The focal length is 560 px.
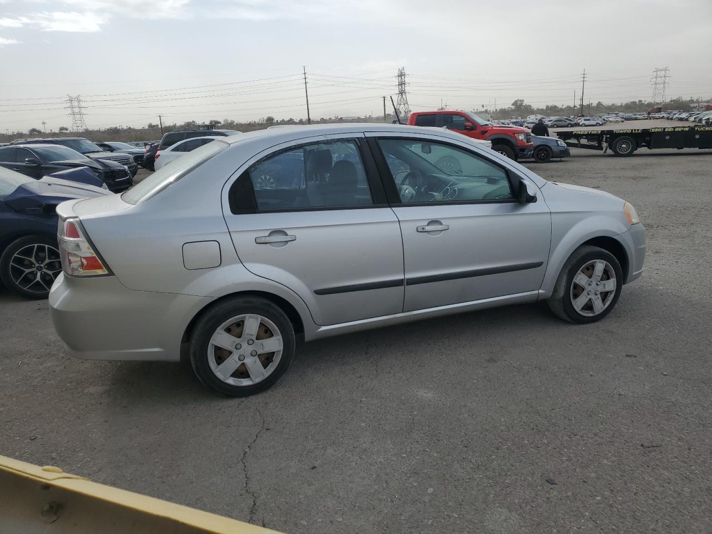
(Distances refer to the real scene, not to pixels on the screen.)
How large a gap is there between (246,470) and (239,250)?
50.2 inches

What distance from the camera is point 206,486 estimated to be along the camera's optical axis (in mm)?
2746

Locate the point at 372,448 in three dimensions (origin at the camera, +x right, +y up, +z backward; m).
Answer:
(0.09, -0.98, -3.01)

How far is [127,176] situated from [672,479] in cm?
1470

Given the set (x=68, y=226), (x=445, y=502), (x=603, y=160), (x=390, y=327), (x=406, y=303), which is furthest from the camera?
(x=603, y=160)

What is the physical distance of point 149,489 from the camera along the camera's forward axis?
274 centimetres

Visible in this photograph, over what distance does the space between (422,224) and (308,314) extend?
1011mm

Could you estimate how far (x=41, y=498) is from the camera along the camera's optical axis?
1.62 meters

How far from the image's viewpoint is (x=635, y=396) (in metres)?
3.43

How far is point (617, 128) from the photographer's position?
75.6ft

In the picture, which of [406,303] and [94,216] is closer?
[94,216]

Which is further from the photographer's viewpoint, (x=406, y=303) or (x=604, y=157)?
(x=604, y=157)

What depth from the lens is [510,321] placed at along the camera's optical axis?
15.5ft

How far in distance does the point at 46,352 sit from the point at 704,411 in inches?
184

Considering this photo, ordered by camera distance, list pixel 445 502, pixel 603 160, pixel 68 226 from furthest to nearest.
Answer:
1. pixel 603 160
2. pixel 68 226
3. pixel 445 502

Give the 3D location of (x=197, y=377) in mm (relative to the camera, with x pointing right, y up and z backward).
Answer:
(-1091, -759, -3846)

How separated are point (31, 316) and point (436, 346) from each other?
154 inches

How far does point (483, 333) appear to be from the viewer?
451cm

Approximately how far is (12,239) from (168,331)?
142 inches

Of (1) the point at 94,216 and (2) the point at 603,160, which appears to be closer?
(1) the point at 94,216

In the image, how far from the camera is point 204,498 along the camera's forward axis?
2660mm

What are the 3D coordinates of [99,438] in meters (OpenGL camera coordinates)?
(-1.48, -0.99, -3.22)

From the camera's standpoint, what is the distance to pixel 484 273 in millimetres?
4145
